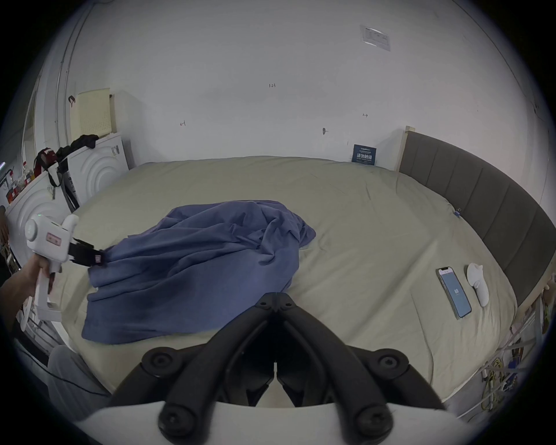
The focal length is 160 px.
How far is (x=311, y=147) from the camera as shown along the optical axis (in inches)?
38.89

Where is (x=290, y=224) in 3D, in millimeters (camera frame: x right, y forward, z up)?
(23, 300, -3)

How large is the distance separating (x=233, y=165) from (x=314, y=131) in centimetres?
55.7

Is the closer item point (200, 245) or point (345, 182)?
point (200, 245)

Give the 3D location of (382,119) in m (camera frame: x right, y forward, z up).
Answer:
(0.700, 0.814, 0.690)

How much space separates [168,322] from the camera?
0.17 m

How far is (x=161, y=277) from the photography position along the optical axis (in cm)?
22.8

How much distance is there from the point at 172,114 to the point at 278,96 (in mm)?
766

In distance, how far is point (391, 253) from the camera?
0.32 meters

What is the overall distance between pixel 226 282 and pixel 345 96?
1.14 meters

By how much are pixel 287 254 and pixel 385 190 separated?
0.57 metres

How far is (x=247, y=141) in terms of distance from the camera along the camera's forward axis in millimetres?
984

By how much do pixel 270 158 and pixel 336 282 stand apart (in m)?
0.82

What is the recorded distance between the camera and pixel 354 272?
0.926 ft

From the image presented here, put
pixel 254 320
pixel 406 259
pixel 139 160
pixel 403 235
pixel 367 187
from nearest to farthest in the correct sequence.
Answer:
1. pixel 254 320
2. pixel 406 259
3. pixel 403 235
4. pixel 367 187
5. pixel 139 160

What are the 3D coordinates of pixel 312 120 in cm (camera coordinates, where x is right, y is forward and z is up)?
(21.1, 88.6, 63.5)

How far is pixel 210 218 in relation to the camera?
1.014ft

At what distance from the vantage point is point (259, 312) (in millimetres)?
81

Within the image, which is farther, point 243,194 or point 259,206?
point 243,194

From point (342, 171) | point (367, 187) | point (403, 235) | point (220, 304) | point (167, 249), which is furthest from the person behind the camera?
point (342, 171)

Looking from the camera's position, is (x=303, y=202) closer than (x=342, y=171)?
Yes

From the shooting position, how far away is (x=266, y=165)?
78.0 centimetres

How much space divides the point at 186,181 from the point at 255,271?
0.58 metres
